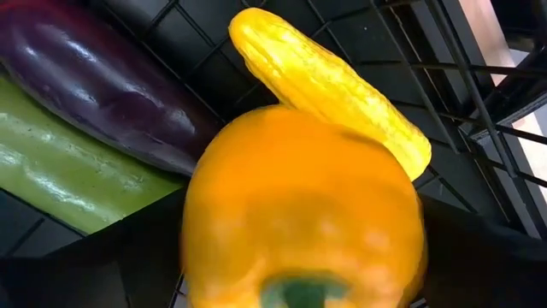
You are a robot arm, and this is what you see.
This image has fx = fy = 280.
[request] gripper to the eggplant move?? left right up down fwd back
[reply] left: 8.3 centimetres, then up: 4.1 centimetres, then forward: 1.8 centimetres
[request] Gripper-frame vertical error to the yellow squash?
[reply] up: 4.4 centimetres
[request] How much farther forward along the gripper's axis is the yellow squash than the fingertips?
[reply] 3.3 centimetres
[request] depth of the yellow pepper
[reply] 6.9 centimetres
[request] Looking at the gripper, is the yellow squash off to its left or its right?
[reply] right
